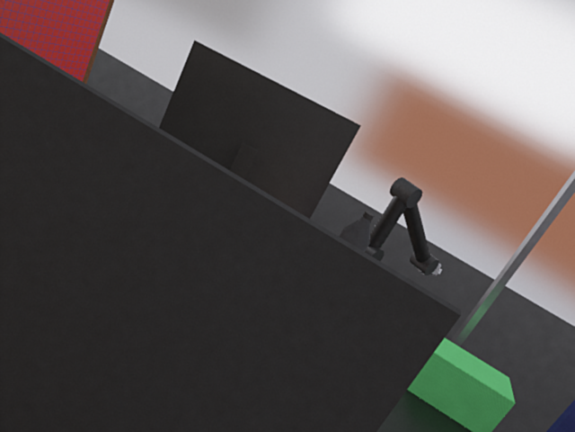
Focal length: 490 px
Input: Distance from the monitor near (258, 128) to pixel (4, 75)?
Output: 0.85 meters.
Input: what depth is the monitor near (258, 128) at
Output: 1.56 meters.
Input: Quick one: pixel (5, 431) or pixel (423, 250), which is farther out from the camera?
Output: Pixel (423, 250).
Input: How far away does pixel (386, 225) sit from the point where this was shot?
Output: 1.52 meters.
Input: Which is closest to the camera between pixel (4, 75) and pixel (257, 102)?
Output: Pixel (4, 75).
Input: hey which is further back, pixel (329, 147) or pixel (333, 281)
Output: Pixel (329, 147).
